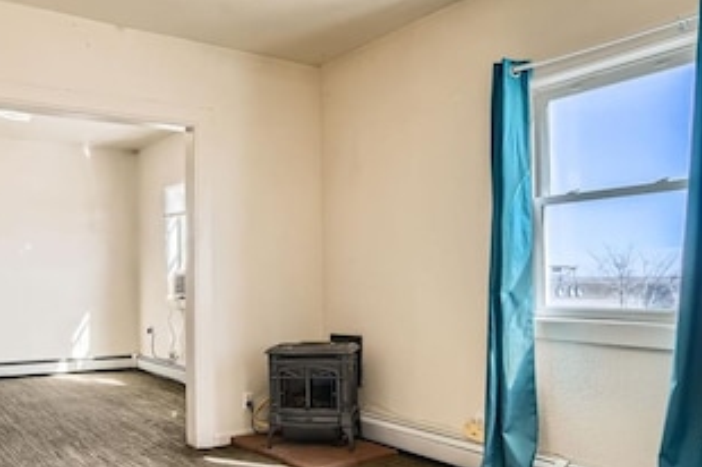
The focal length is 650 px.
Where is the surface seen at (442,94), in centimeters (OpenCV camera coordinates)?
(51, -80, 390)

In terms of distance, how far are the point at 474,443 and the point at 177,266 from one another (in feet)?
13.7

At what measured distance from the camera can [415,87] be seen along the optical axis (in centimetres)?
408

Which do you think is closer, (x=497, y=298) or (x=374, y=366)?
(x=497, y=298)

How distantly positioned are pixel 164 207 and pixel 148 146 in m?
0.82

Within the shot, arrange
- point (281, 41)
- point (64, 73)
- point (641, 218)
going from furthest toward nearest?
point (281, 41)
point (64, 73)
point (641, 218)

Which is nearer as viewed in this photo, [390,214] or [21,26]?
[21,26]

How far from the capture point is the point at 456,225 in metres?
3.80

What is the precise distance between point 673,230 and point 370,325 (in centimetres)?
200

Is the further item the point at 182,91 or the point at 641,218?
the point at 182,91

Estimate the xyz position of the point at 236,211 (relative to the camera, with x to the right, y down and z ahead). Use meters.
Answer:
(-0.80, -0.14, 4.38)

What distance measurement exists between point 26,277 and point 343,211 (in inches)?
164

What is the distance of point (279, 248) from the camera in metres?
4.59

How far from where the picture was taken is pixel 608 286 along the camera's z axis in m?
3.21

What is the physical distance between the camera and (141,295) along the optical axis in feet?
24.4

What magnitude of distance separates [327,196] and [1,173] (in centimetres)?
410

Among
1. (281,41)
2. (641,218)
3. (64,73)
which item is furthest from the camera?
(281,41)

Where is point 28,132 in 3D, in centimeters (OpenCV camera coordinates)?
(-344, -107, 655)

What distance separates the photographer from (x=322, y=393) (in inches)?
160

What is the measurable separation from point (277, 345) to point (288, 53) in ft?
6.70

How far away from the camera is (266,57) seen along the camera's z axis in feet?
15.1

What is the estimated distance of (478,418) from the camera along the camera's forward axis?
364 cm

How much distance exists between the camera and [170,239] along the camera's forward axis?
6938mm
